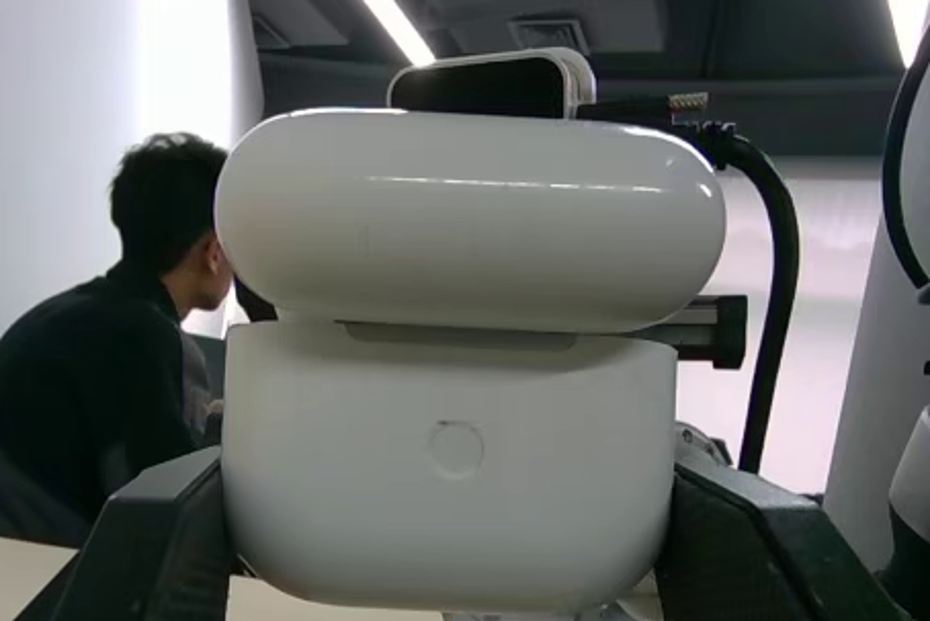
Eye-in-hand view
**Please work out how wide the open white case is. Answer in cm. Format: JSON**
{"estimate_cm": 5.0}

